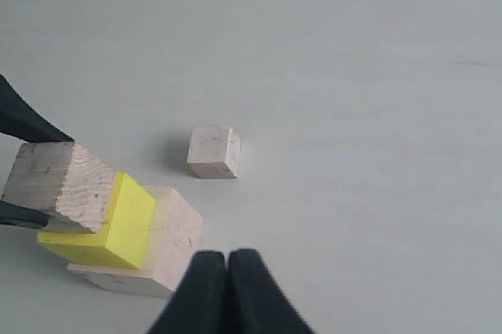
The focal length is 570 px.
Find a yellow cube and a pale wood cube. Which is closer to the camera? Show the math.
Yellow cube: at (117, 246), depth ≈ 42.4 cm
Pale wood cube: at (59, 179), depth ≈ 38.1 cm
Comparison: 38.1 < 42.4
Closer to the camera: pale wood cube
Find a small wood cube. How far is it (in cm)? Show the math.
Pixel: (214, 143)
Edge pixels: (214, 126), (214, 177)
Size in the image = 177 − 126 = 51 px
True size ≈ 5.0 cm
Distance = focal length × true size ÷ size in the image = 570 × 5.0 ÷ 51 = 55.9 cm
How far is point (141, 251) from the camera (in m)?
0.456
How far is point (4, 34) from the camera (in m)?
0.792
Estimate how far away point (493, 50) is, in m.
0.538
